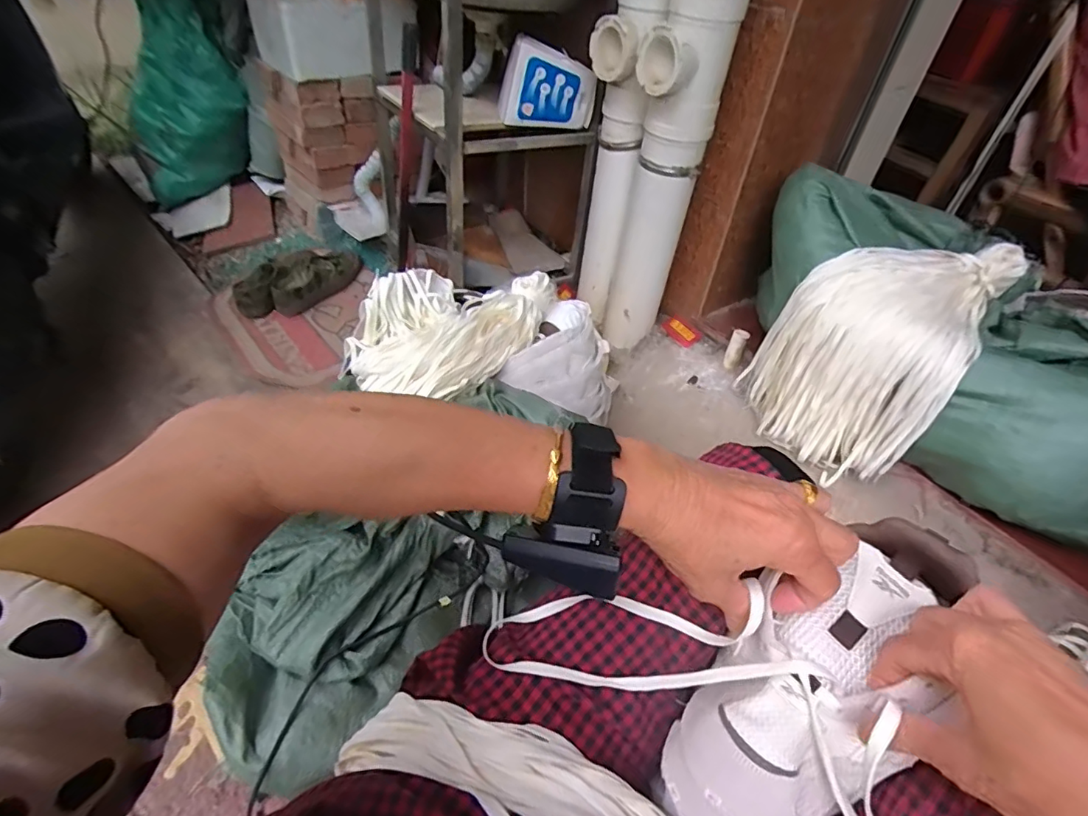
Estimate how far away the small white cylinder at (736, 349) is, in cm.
107.7
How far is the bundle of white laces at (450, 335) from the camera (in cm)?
83.5
